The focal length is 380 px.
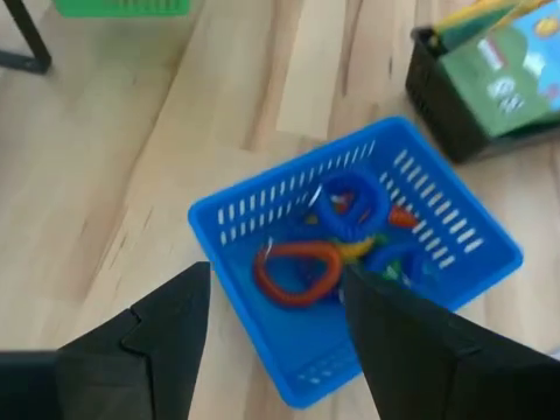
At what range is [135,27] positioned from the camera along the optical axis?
1.107 ft

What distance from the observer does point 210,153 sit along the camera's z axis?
0.287m

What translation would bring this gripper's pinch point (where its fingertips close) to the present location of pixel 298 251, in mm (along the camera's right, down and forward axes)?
(9, 6, 122)

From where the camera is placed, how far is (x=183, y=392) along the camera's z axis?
0.078 meters

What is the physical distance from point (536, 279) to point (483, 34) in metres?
0.175

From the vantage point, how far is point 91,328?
21.8 cm

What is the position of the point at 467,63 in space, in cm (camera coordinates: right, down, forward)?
(13.1, -10.3, 27.6)

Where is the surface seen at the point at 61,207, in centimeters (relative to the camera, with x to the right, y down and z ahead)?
(-15.2, -0.2, 25.0)

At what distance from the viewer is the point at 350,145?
9.42 inches

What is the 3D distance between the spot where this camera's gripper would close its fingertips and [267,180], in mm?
113

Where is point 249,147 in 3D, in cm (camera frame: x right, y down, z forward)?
(-2.5, -4.8, 29.4)

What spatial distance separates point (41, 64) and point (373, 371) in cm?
33.9

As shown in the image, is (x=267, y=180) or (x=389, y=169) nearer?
(x=267, y=180)

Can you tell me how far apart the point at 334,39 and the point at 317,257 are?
236 mm

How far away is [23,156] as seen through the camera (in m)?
0.263

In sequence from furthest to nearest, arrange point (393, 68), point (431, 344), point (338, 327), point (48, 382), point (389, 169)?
1. point (393, 68)
2. point (389, 169)
3. point (338, 327)
4. point (431, 344)
5. point (48, 382)

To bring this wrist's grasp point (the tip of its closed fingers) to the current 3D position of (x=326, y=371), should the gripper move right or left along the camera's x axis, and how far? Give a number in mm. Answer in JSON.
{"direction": "right", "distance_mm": 21}

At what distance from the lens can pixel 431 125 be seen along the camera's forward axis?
0.320 m

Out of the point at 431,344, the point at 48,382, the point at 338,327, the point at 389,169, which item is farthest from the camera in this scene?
the point at 389,169

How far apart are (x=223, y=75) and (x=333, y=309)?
21.4 centimetres

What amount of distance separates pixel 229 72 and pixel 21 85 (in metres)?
0.171

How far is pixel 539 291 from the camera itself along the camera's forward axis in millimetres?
272

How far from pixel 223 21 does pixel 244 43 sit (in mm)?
35

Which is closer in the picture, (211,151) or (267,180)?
(267,180)

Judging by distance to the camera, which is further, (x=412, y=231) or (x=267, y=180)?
(x=412, y=231)

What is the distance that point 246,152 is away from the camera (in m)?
0.292

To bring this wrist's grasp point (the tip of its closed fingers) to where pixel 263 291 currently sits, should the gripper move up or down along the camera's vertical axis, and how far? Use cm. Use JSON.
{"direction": "down", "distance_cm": 3.2}
